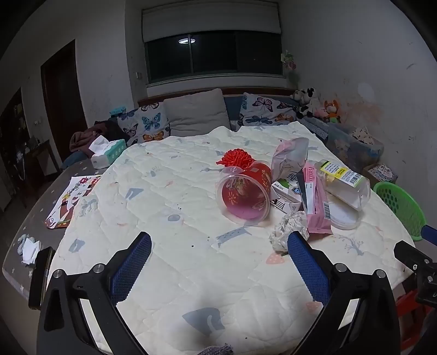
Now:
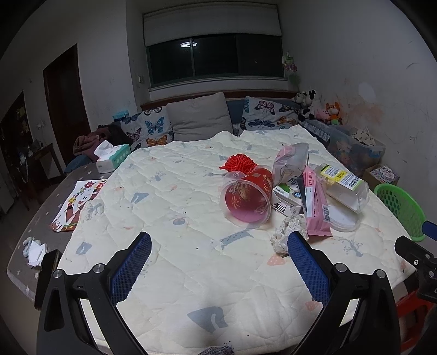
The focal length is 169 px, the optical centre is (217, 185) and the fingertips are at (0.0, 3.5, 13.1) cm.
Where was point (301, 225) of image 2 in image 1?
[302, 222]
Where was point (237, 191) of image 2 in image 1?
[234, 187]
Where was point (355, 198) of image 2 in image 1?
[356, 195]
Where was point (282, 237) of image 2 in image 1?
[281, 235]
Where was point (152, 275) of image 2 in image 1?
[147, 274]
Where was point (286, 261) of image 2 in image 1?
[285, 260]
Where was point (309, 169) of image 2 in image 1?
[309, 165]
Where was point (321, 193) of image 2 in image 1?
[321, 190]
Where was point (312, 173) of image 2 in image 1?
[312, 168]
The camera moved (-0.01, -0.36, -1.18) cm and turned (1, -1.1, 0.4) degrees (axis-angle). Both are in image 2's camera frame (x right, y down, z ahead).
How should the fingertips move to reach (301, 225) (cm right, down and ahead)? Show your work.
Same point in image 1: (302, 222)
Lens distortion: too large to triangulate
Estimated depth ≈ 21.1 cm
Right of the camera ≈ 11.7 cm
Down from the camera ≈ 5.6 cm
From the fingertips = (right, down, depth) − fingertips = (11.7, 5.6, 21.1) − (0.0, 3.5, 13.1) = (11.7, 2.1, 8.0) cm
Is that point where the fingertips would close? no
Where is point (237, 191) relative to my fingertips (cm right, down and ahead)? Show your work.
Same point in image 1: (234, 187)
Lens distortion: small
Corrected for the turn = (234, 187) rotated by (-1, 1.1, -0.4) degrees = (237, 190)
Disparity in y = 190 − 191 = -1 px, too small to triangulate
Estimated depth ≈ 33.0 cm
Right of the camera = (x − centre x) × depth / focal length = (237 − 217) × 33.0 / 169 = 3.9 cm
Down from the camera = (y − centre y) × depth / focal length = (191 − 185) × 33.0 / 169 = 1.2 cm
From the fingertips = (right, down, depth) − fingertips = (3.9, 1.2, 33.0) − (0.0, 3.5, 13.1) = (3.9, -2.3, 19.9) cm
Is that point where the fingertips would close? no
